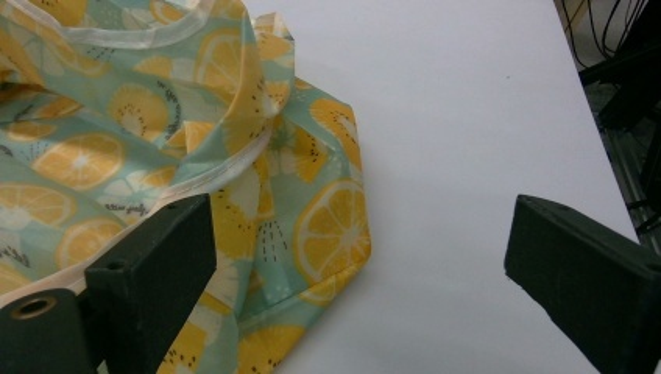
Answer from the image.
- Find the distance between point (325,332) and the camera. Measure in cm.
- About 14.6 centimetres.
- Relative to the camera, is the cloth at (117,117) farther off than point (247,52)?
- Yes.
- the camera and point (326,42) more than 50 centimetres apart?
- No.
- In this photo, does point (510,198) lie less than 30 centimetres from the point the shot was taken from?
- Yes.
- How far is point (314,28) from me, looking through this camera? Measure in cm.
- About 30.6 centimetres.
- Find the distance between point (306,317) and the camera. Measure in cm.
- About 13.8 centimetres.
